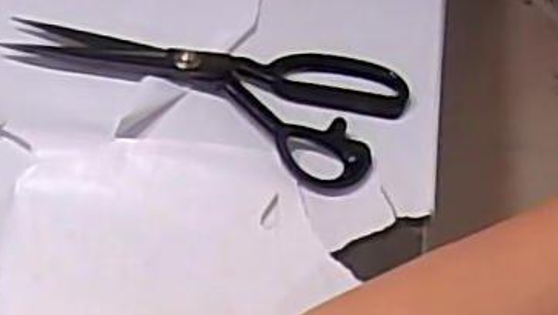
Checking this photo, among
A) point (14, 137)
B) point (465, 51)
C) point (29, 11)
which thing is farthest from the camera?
point (465, 51)

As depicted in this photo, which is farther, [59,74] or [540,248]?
[59,74]

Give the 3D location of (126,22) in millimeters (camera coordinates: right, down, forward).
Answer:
(-99, -88, 568)

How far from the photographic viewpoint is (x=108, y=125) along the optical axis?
50.2 cm

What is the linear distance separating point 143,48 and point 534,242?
261 mm

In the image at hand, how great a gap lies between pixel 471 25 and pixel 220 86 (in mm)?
1255

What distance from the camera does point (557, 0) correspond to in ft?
6.094

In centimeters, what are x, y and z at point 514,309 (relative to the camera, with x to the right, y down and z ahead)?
(10.0, 6.5, 38.2)

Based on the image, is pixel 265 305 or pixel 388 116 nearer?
pixel 265 305

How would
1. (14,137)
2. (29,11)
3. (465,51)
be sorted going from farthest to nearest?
(465,51) > (29,11) > (14,137)

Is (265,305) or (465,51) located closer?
(265,305)

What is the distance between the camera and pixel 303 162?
51.0 centimetres

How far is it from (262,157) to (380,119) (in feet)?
0.277

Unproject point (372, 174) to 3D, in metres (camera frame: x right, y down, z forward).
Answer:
(0.054, 0.010, 0.510)

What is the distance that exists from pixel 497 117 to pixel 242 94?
43.18 inches

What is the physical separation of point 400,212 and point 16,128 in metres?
0.223

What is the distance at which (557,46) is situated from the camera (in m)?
1.714

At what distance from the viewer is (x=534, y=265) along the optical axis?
40.6 centimetres

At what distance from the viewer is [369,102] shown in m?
0.540

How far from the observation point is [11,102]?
0.508m

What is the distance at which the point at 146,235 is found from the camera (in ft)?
1.529

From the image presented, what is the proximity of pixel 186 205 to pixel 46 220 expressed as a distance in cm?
7.5

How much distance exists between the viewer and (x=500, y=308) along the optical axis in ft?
1.253
